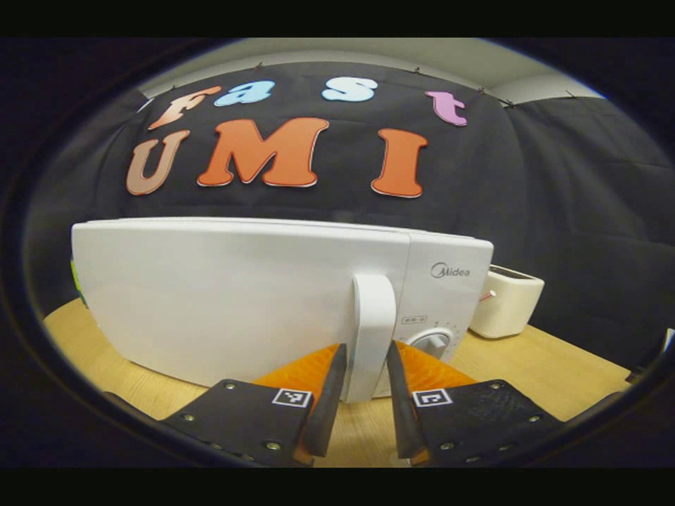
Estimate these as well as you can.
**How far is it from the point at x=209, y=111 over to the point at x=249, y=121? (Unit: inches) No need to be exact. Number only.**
8

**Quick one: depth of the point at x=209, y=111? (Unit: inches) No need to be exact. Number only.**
23

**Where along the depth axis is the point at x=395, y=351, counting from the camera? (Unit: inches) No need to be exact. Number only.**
5

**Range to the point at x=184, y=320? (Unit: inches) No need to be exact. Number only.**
6

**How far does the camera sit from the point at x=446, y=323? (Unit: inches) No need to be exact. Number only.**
6

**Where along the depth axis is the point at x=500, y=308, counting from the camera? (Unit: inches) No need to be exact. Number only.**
12

